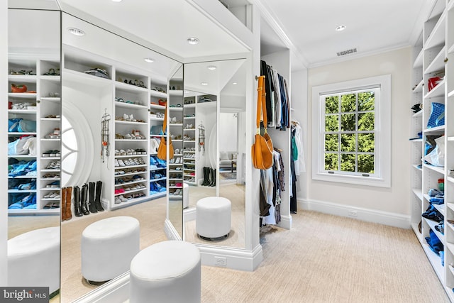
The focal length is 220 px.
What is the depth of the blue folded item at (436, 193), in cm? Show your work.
Endpoints: (428, 192), (443, 193)
Real size ≈ 16.2 cm
Apparent size = √((443 − 428)² + (193 − 192)²) = 15 px
Distance from the camera = focal length × real size / apparent size = 220 × 16.2 / 15 = 237.6 cm
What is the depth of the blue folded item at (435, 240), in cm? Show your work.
Endpoints: (429, 231), (443, 250)
Real size ≈ 24.5 cm
Apparent size = √((443 − 429)² + (250 − 231)²) = 24 px
Distance from the camera = focal length × real size / apparent size = 220 × 24.5 / 24 = 224.6 cm
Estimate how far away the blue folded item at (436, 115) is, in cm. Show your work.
Endpoints: (437, 102), (434, 127)
Real size ≈ 24.5 cm
Apparent size = √((437 − 434)² + (127 − 102)²) = 25 px
Distance from the camera = focal length × real size / apparent size = 220 × 24.5 / 25 = 215.6 cm
